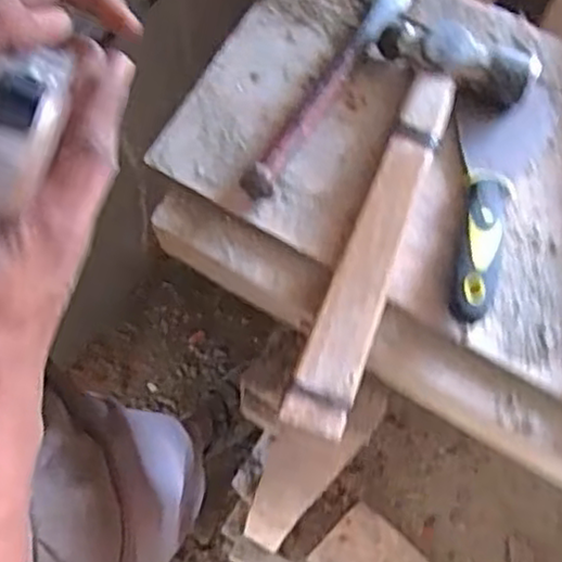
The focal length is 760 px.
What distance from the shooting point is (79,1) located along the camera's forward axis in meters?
0.348

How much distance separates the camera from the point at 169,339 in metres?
1.516

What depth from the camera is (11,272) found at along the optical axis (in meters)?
0.334

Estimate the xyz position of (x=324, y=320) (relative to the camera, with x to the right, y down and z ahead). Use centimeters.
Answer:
(2.7, 2.4, 46.3)

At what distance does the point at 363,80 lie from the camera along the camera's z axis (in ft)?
1.800

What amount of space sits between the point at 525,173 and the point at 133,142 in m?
0.811

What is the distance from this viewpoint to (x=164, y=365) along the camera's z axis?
4.907 feet

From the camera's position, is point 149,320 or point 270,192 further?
point 149,320

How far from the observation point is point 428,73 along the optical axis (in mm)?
529

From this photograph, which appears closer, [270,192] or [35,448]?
[35,448]

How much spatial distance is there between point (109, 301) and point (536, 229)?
1.167 m

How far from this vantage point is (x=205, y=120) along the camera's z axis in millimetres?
537

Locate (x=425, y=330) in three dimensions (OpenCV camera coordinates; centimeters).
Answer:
(9.2, 3.1, 48.3)

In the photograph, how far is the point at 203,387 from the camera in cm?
146.1

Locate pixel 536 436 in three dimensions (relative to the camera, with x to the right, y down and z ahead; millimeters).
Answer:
(158, 96, 471)

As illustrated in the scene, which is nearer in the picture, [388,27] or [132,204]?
[388,27]

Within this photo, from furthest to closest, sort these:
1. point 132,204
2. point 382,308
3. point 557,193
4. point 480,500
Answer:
point 480,500
point 132,204
point 557,193
point 382,308

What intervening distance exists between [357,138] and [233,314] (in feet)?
3.288

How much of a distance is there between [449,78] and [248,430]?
0.978 m

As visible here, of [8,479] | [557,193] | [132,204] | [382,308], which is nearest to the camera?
[8,479]

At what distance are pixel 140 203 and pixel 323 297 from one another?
2.786 ft

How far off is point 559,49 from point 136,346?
43.96 inches

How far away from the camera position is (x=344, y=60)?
54.0 centimetres
